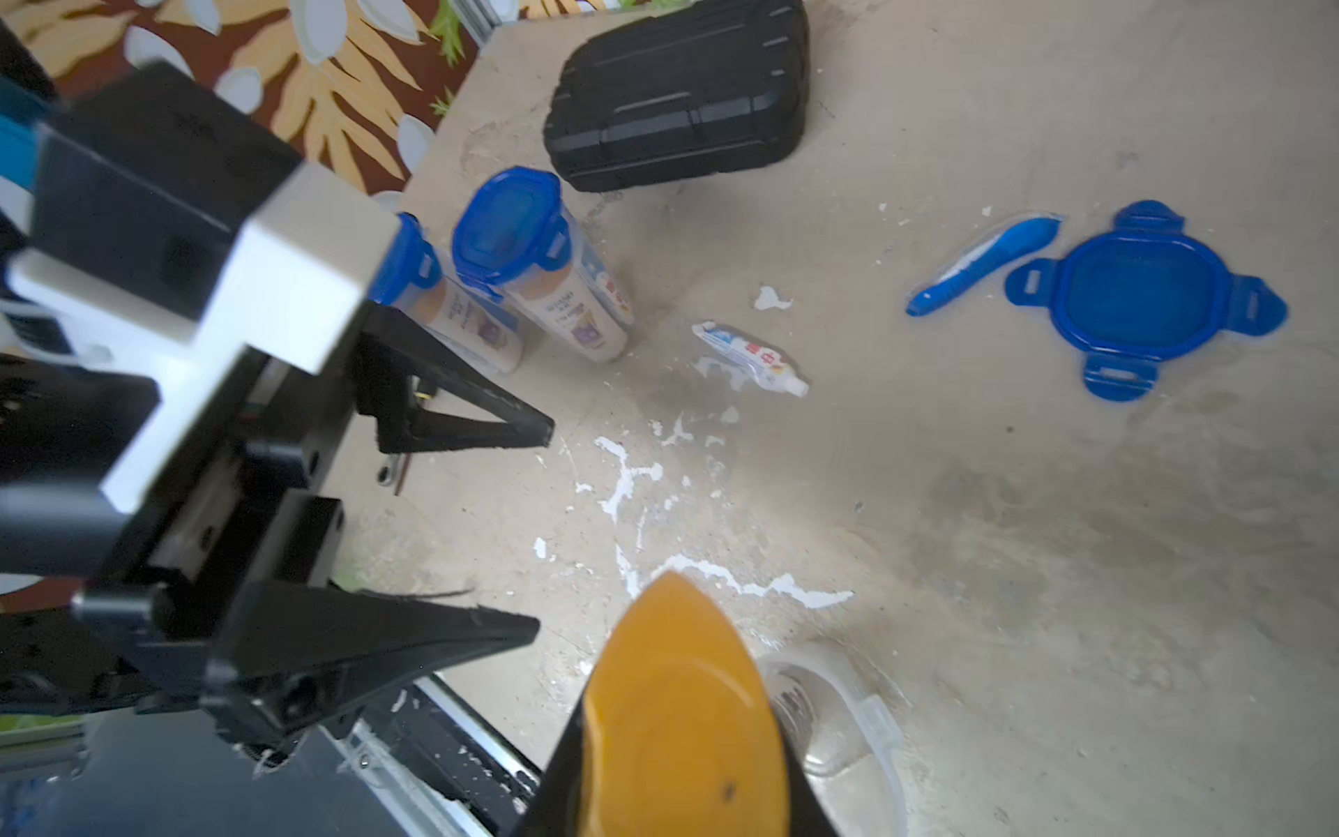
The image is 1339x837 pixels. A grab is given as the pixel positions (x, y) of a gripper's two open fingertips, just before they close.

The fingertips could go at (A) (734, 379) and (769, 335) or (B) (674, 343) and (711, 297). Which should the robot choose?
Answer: A

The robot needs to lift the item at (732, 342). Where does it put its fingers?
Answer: [[736, 380], [769, 337]]

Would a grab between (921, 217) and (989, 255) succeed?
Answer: No

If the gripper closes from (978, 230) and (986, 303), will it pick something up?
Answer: No

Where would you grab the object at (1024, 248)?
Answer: [[945, 248], [1022, 286]]

